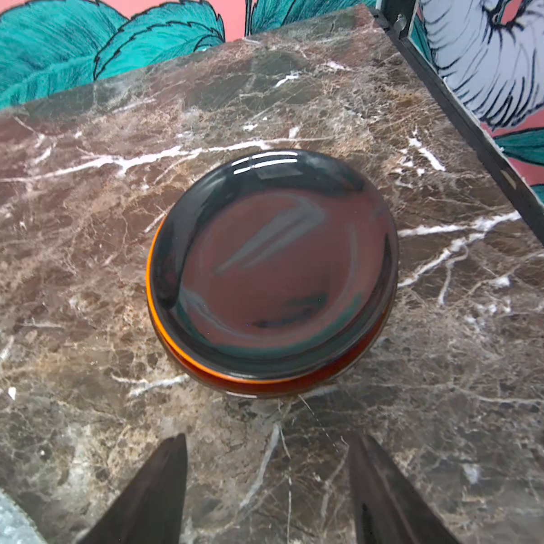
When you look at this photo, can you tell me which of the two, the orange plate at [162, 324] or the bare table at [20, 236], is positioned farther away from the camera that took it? The bare table.
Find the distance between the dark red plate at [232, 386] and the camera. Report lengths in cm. 15.9 cm.
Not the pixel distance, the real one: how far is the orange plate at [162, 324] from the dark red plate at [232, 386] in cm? 5.2 cm.
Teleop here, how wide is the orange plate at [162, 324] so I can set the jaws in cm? 14.4 cm.
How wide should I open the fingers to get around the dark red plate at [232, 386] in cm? 14.4 cm.
